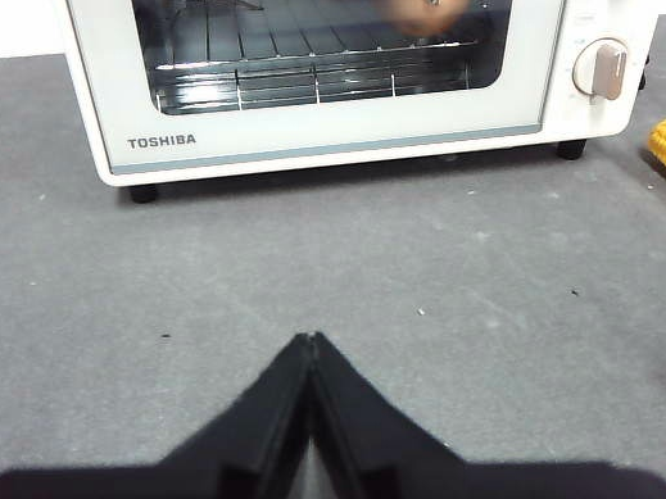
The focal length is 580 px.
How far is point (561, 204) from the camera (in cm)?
38.7
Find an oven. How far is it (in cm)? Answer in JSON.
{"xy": [462, 28], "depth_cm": 35.8}
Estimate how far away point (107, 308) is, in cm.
31.6
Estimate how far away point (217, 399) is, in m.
0.263
